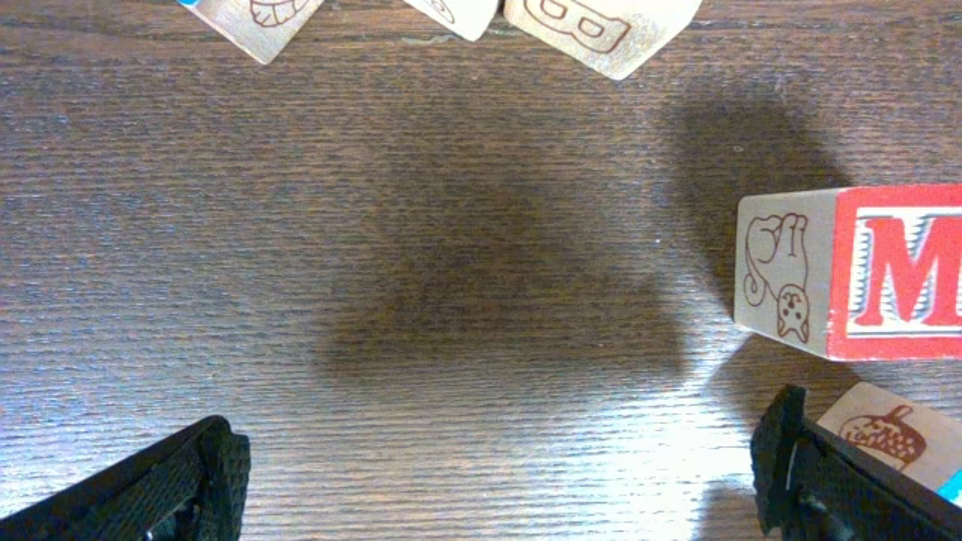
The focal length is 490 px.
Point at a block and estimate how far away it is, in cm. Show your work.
Pixel: (850, 250)
Endpoints: (848, 188), (848, 359)
Size in pixels = 359 - 188 = 171 px
Actual size: about 3.0 cm
Depth = focal length * actual size / size in pixels = 490 * 3.0 / 171 = 8.6 cm
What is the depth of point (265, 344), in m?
0.11
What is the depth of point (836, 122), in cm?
11.2
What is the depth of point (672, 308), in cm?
11.5
